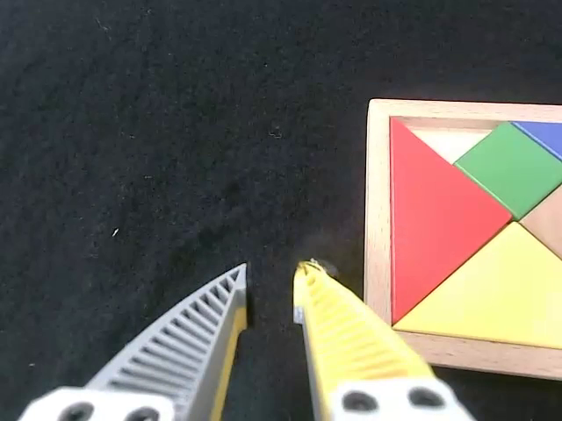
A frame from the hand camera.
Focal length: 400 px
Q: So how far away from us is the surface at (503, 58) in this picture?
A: 202 mm
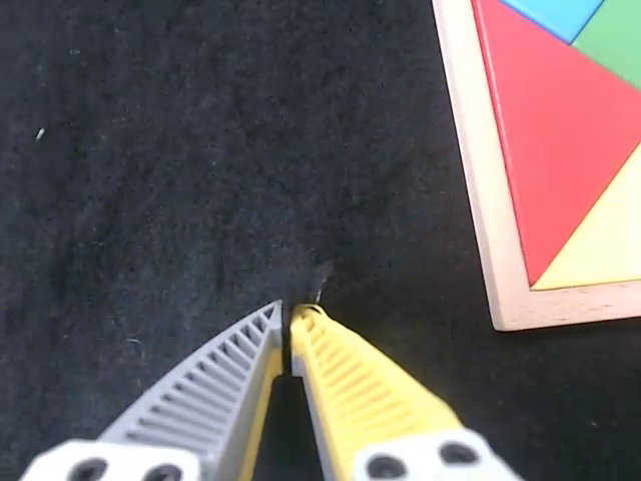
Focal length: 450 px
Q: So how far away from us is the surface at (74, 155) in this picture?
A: 150 mm
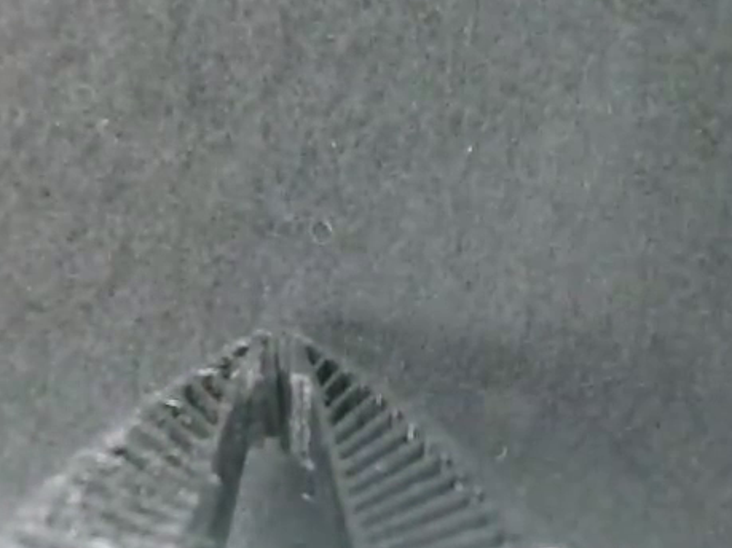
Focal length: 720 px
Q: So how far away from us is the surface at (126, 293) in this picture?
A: 134 mm
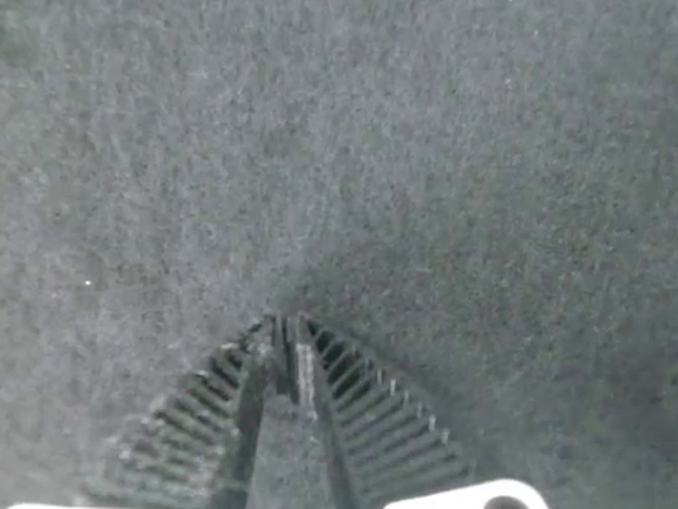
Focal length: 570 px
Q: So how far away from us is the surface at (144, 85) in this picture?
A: 114 mm
